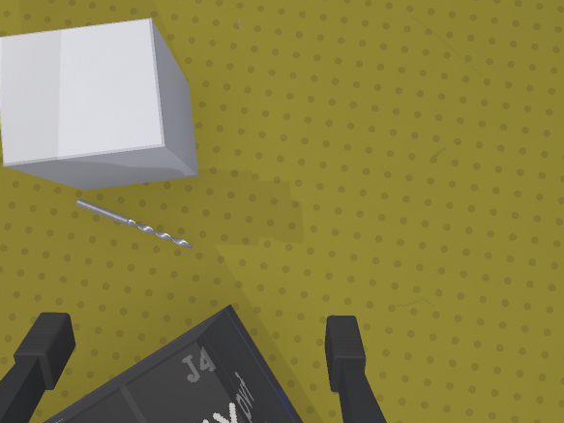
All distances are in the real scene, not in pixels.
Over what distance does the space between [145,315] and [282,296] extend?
66mm

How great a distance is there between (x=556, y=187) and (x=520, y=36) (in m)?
0.077

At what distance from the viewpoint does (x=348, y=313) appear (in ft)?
0.781

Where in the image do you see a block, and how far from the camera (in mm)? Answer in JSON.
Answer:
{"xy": [95, 105], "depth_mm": 173}

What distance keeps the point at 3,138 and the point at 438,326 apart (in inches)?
7.87

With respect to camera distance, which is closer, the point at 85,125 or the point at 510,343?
the point at 85,125

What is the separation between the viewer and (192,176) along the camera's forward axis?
24.1 cm

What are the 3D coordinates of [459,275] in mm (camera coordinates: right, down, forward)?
(85, 31, 239)

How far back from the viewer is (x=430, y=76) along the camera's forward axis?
24.7 centimetres

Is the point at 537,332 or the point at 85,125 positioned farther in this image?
the point at 537,332

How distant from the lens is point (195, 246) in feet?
0.789

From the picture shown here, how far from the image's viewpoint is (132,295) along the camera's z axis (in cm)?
23.9

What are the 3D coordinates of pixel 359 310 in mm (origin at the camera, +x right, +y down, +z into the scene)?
(37, 47, 238)

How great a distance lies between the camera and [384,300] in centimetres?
23.8

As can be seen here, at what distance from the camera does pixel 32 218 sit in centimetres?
24.2

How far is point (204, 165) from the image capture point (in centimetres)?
24.4

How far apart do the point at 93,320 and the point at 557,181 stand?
23.4 centimetres
